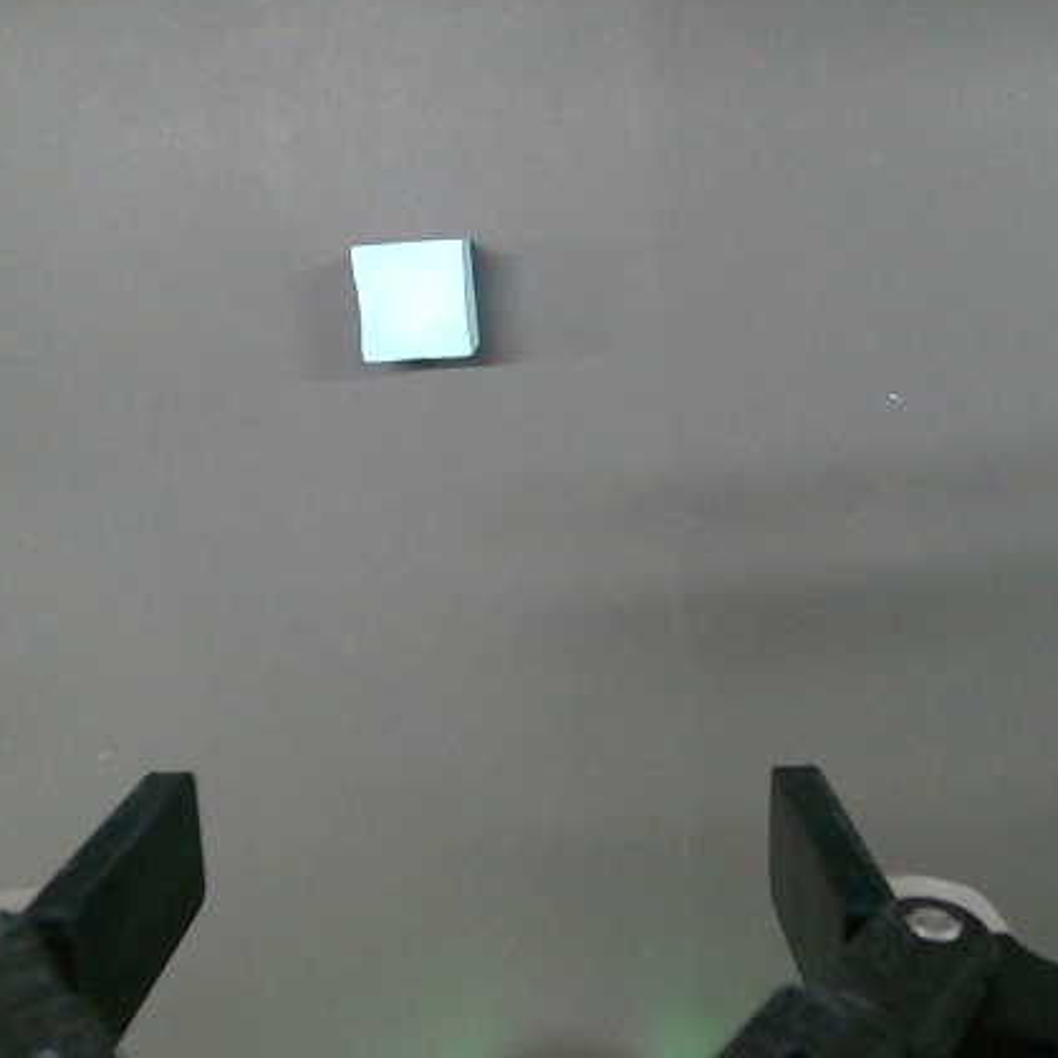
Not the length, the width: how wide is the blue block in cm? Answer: 6.1
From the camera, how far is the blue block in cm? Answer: 52.2
